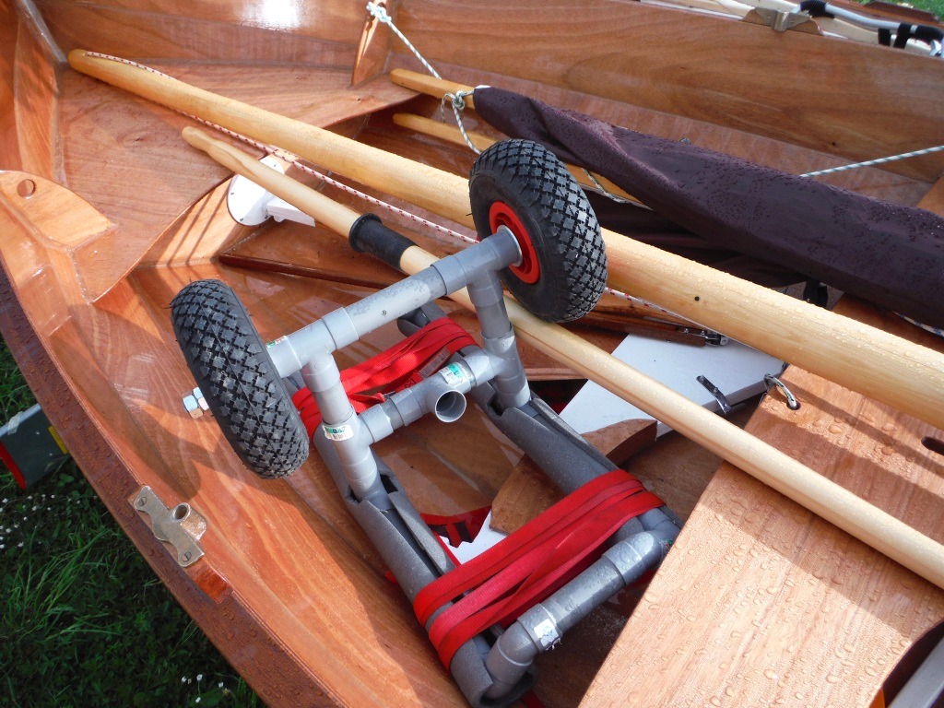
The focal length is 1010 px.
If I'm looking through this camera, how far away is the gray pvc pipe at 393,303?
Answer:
125 cm
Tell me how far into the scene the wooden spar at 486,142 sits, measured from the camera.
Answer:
194 cm
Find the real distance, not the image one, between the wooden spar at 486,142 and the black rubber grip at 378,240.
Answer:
45 cm
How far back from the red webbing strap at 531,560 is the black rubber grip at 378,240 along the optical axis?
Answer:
33 cm
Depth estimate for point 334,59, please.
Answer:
218 cm
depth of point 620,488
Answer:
130 cm
